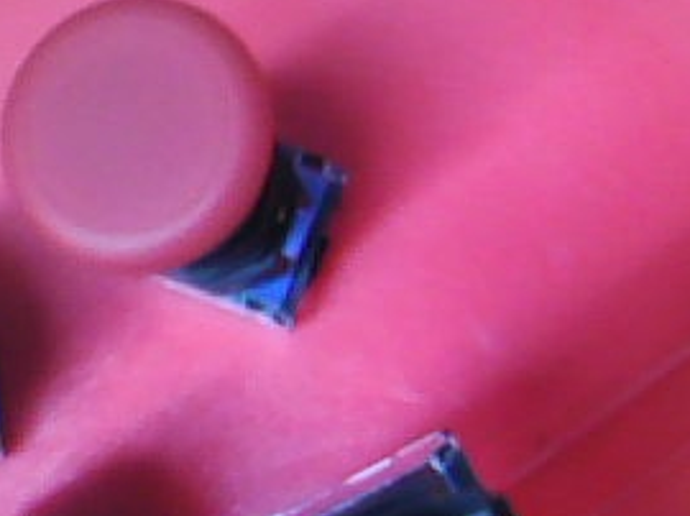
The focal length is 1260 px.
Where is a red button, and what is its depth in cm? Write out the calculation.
Pixel: (139, 108)
Opposite edges: (3, 134), (272, 134)
Size in the image = 272 - 3 = 269 px
Physical size ≈ 3.7 cm
Depth = focal length * physical size / size in the image = 1260 * 3.7 / 269 = 17.3 cm
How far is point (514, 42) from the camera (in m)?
0.24
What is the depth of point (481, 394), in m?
0.24
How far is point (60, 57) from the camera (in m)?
0.17
